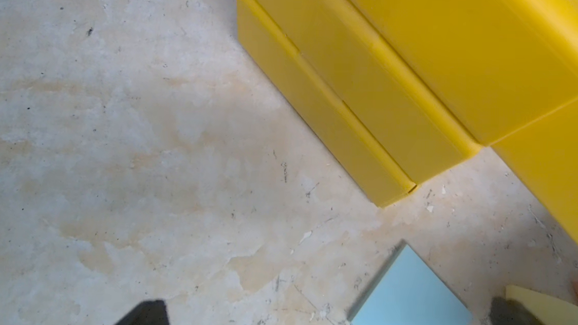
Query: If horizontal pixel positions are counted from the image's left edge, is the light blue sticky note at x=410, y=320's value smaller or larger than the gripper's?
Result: Larger.
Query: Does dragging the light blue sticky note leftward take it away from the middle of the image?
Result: No.
